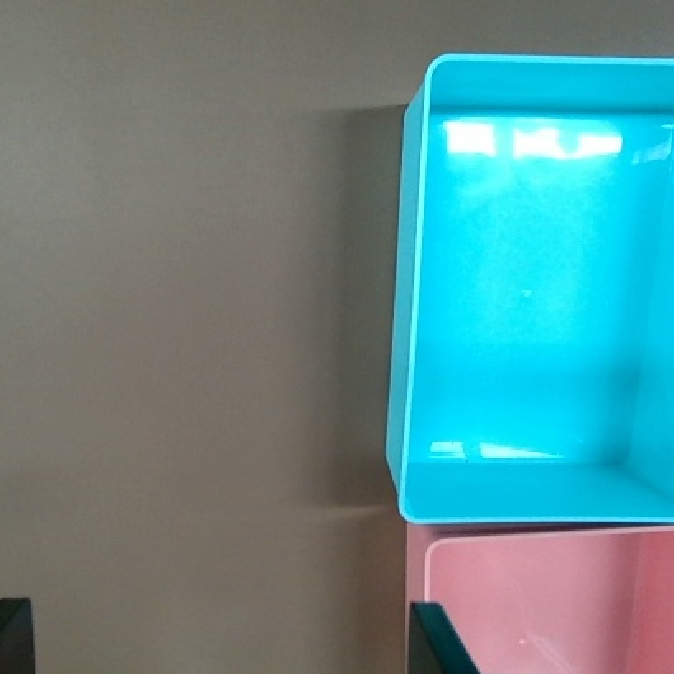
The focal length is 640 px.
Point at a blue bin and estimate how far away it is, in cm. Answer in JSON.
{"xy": [589, 196], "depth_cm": 51.7}
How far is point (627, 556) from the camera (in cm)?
58.8
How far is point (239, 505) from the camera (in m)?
0.564
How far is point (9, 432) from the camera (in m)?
0.541
